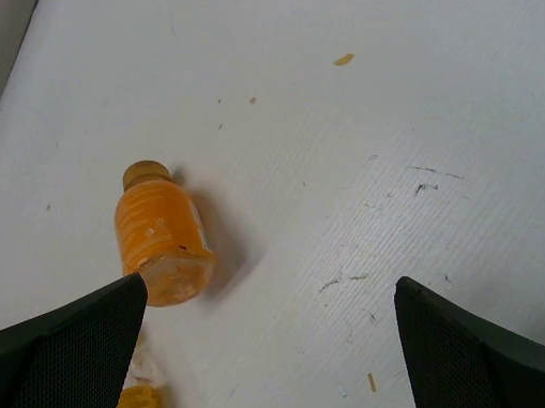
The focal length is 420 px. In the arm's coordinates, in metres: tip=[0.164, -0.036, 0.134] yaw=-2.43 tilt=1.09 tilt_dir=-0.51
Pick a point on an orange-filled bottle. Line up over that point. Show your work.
Orange-filled bottle: pixel (160, 230)
Spot straight below the gripper: (391, 285)
Error right in the image ≈ -0.135 m
Error up in the image ≈ 0.035 m
Image right, in the arm's axes = (cos(yaw), sin(yaw)) = (cos(-2.43), sin(-2.43)) = (-0.757, -0.653)
Image up, in the arm's axes = (-sin(yaw), cos(yaw)) = (0.653, -0.757)
Move = error right · image right + error up · image up = -0.135 · (-0.757, -0.653) + 0.035 · (0.653, -0.757) = (0.125, 0.062) m
New position = tip + move = (0.164, -0.036) + (0.125, 0.062) = (0.289, 0.026) m
Distance to move = √(0.125² + 0.062²) = 0.140 m
Lined up to begin with (within 0.02 m)? 0.140 ≥ 0.02, so no
